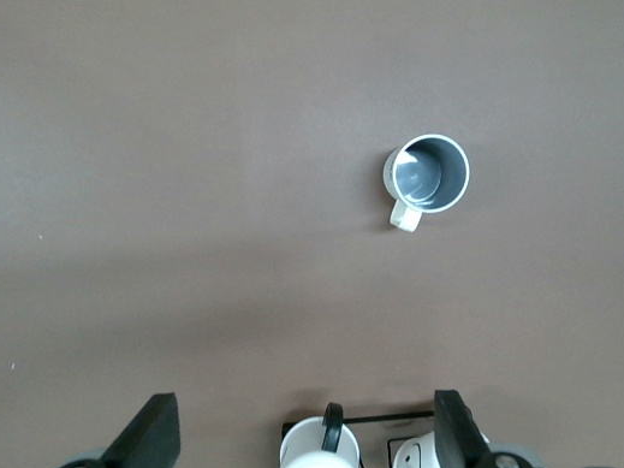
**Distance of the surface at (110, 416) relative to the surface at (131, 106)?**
The estimated distance from the surface at (110, 416) to the surface at (131, 106) is 40.1 centimeters.

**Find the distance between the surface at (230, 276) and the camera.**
The distance from the camera to the surface at (230, 276) is 60.1 centimeters.

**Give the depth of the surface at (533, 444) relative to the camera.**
The z-distance from the camera to the surface at (533, 444) is 62.5 centimeters.

